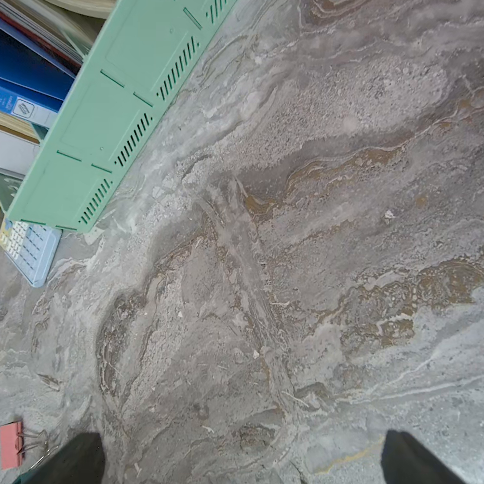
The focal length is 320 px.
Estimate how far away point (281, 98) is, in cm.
27.6
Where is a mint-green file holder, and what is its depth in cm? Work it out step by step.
Position in the image: (165, 20)
Opposite edges: (81, 68), (160, 119)
Size in pixels = sqrt((160 - 81)^2 + (119 - 68)^2) = 94 px
Real size ≈ 8.5 cm
Depth = focal length * real size / size in pixels = 320 * 8.5 / 94 = 28.9 cm
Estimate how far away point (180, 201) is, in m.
0.33
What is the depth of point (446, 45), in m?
0.22
